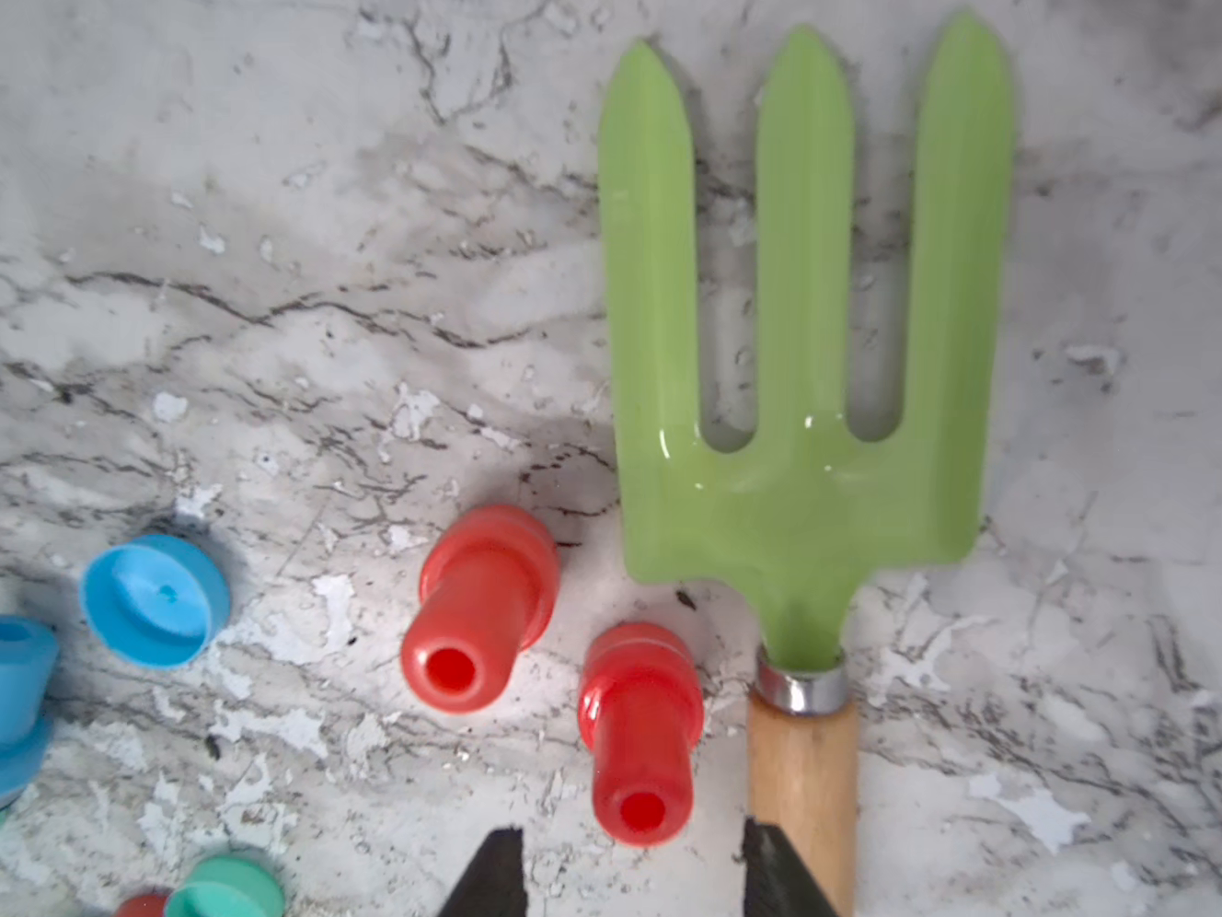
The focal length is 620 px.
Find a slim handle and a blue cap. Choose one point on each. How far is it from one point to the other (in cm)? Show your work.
Slim handle: pixel (800, 752), depth: about 12.1 cm
Blue cap: pixel (155, 598), depth: about 13.4 cm
Gap in the image plane: about 13.9 cm
Depth gap = 13.4 - 12.1 = 1.3 cm
Distance = sqrt(gap in the image plane^2 + depth gap^2) = sqrt(13.9^2 + 1.3^2) = 14.0 cm
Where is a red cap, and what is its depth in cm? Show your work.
Position in the image: (640, 706)
Opposite edges: (641, 623), (641, 845)
Span in the image = 845 - 623 = 222 px
Actual span: about 4.0 cm
Depth = focal length * actual span / span in the image = 620 * 4.0 / 222 = 11.2 cm
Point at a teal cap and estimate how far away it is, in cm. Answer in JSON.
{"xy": [223, 913], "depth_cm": 16.1}
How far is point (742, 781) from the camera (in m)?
0.150
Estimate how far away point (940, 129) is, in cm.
10.4
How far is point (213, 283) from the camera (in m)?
0.115
